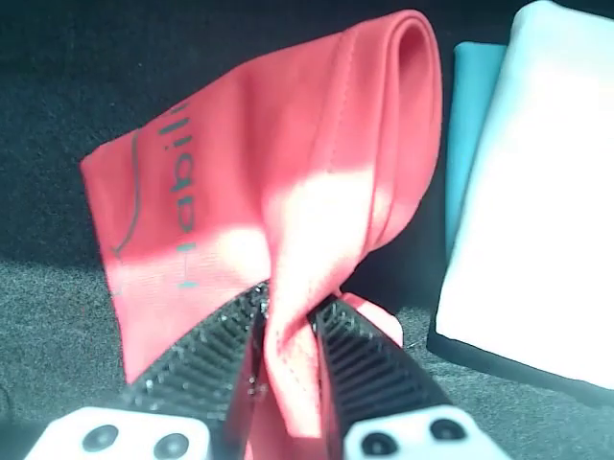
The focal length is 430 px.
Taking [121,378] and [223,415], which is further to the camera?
[121,378]

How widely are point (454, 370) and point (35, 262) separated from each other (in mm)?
232

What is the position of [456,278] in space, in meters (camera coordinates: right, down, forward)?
(0.064, 0.023, 0.184)

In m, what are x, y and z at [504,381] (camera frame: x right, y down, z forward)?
(0.107, 0.084, 0.233)

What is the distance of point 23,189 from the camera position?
0.232m

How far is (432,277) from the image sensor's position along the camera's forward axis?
229 mm

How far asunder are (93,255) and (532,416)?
0.251 m

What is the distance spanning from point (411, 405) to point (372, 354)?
18 millimetres

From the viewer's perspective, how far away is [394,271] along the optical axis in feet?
0.753

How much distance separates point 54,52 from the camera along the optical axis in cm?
22.4

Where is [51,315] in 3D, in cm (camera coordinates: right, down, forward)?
(-13.7, 5.0, 23.8)

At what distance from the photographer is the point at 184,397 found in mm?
87

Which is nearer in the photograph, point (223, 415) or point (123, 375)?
point (223, 415)

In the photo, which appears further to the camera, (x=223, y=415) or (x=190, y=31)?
(x=190, y=31)

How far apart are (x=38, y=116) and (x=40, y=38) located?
0.129ft

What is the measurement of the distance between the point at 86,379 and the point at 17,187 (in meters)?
0.110

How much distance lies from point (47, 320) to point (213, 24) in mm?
181

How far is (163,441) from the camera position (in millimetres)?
75

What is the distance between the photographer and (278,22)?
22.0 cm

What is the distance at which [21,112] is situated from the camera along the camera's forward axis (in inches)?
8.96

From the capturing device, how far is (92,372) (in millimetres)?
241
